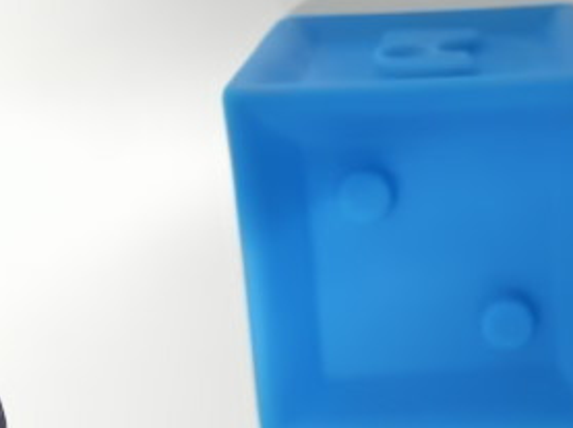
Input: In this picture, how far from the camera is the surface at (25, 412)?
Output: 23.2 cm
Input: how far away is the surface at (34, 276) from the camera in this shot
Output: 22.1 cm
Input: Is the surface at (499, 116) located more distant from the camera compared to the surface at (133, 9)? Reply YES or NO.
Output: NO
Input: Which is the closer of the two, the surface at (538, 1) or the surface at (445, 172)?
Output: the surface at (445, 172)
